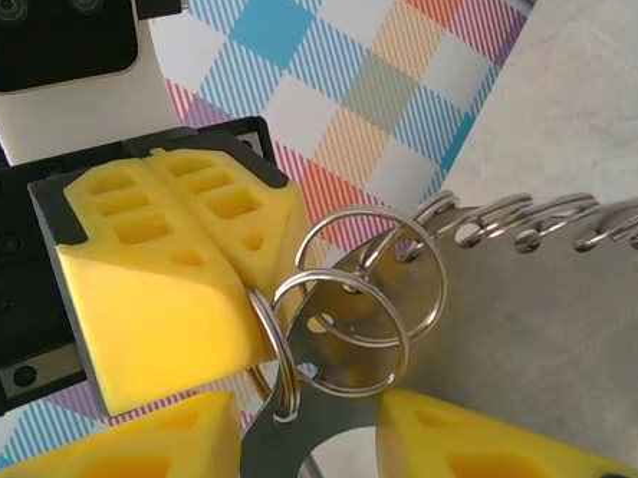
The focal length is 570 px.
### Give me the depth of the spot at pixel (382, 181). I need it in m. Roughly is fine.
0.80

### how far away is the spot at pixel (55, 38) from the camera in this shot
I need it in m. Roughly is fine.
0.13

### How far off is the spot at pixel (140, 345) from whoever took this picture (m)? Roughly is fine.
0.10

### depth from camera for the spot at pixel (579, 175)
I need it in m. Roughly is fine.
0.53

